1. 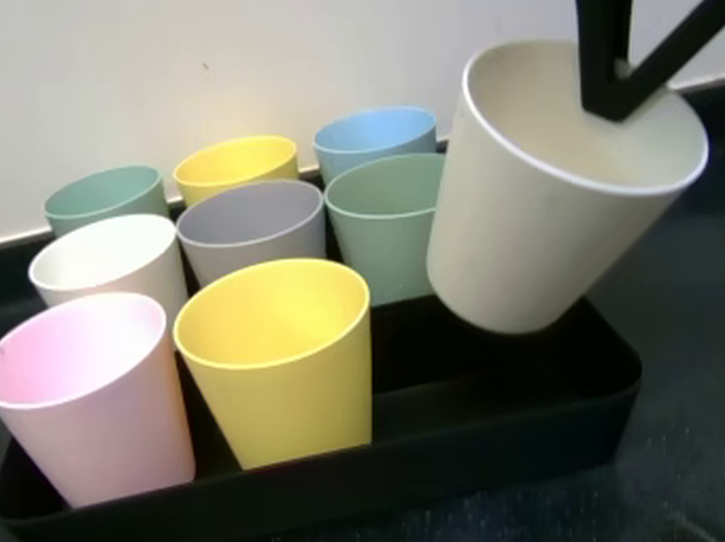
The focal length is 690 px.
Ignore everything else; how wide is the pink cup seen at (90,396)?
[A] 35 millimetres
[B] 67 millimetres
B
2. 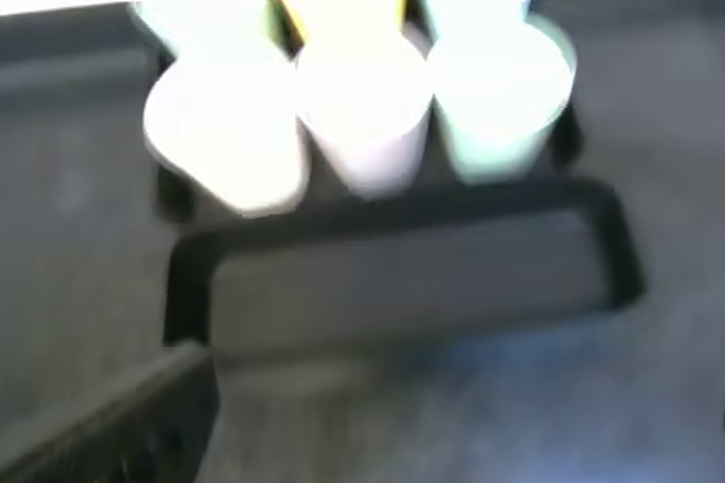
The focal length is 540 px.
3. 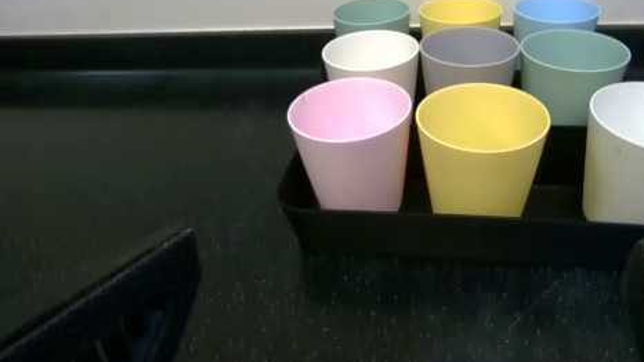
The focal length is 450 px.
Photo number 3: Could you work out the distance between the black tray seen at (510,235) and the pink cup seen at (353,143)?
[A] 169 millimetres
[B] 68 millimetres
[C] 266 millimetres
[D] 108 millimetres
D
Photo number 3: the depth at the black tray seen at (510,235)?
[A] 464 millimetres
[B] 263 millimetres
B
